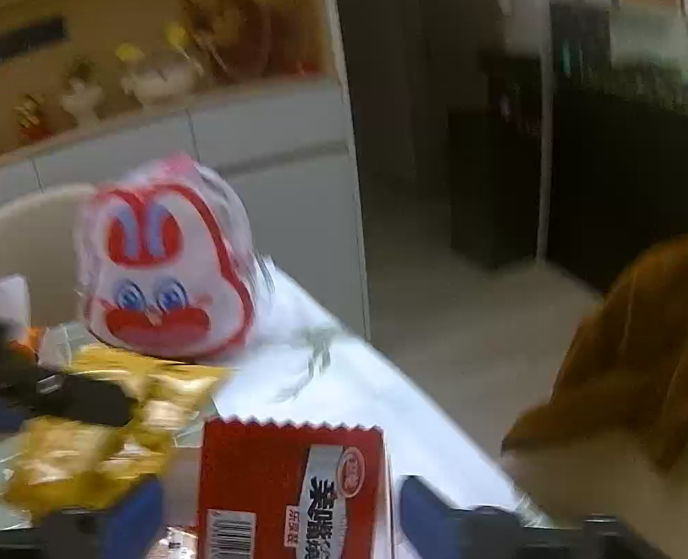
Input: How far does the spot at (133, 333) lie from the point of view of this shot (mm)? No need to be exact. Reply in plain English.
Output: Estimated at 534 mm.
Input: Estimate the distance from the camera to the spot at (678, 300). [mm] No need to be exact. Reply in plain English.
Output: Roughly 517 mm from the viewpoint.
Input: Which one is less deep in the scene, the spot at (552, 180) or the spot at (168, 316)? Reply in plain English.
Output: The spot at (168, 316), I think.
Input: Of the two, the spot at (78, 37) and the spot at (585, 179), which one is farther back? Reply in plain English.
Output: The spot at (585, 179) sits farther back.
Input: how far is the spot at (78, 37) from the spot at (168, 316) in real life
[mm] No need to be exact. Reply in plain English.
Output: About 1217 mm.
